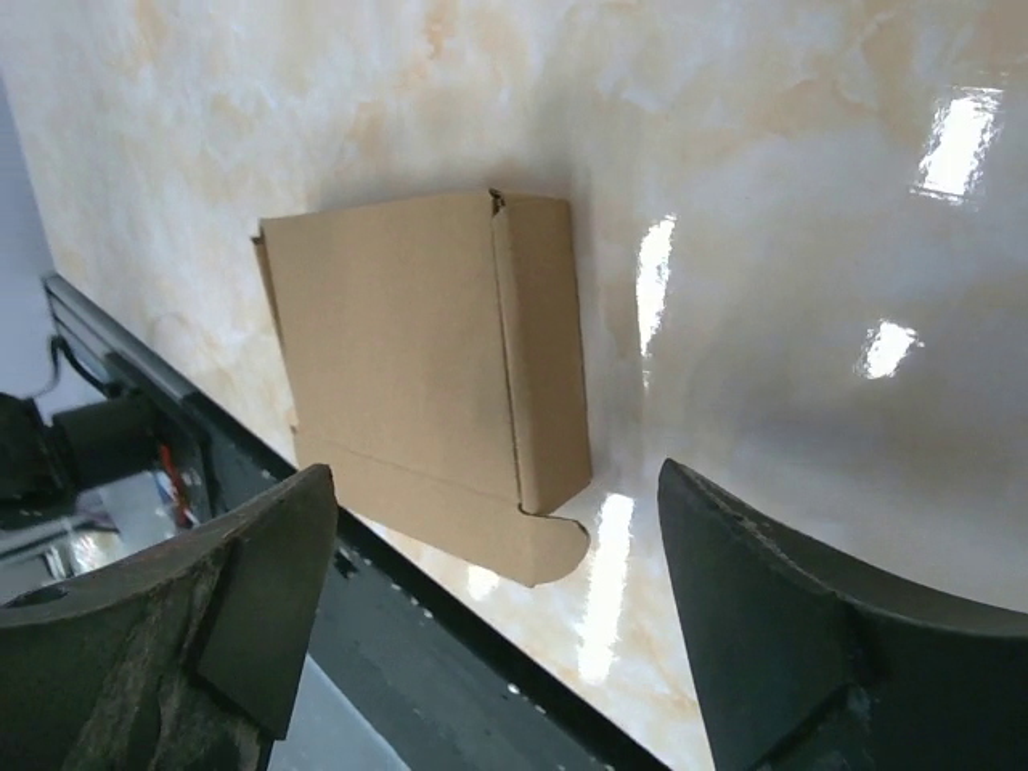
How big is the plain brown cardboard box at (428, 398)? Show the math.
Physical size ≈ 10.7 cm
Opposite edges: (410, 199), (442, 547)
Size in the image = √((442 - 410)² + (547 - 199)²) = 349 px
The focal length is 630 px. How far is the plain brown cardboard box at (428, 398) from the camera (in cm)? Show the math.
Depth = focal length × physical size / size in the image = 630 × 10.7 / 349 = 19.3 cm
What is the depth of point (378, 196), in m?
0.221
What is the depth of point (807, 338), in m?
0.132
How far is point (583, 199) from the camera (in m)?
0.162
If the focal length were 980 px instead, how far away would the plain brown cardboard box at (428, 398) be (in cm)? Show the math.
Depth = focal length × physical size / size in the image = 980 × 10.7 / 349 = 30.0 cm
